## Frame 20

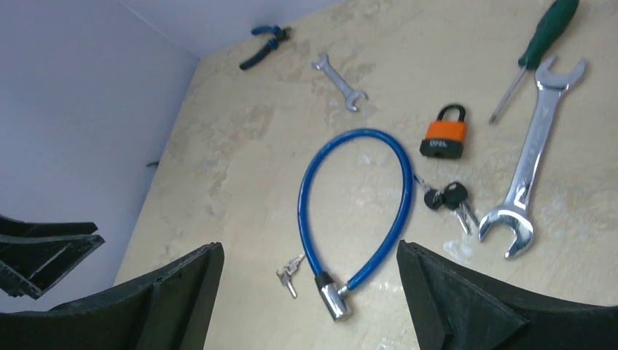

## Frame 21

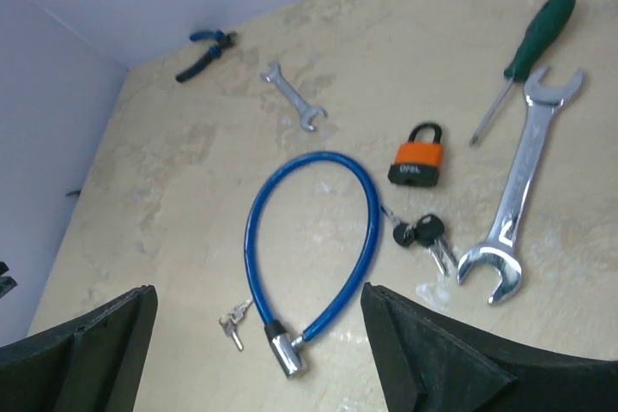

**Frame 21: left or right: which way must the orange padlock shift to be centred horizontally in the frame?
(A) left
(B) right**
(A) left

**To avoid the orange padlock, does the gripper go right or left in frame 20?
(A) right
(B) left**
(B) left

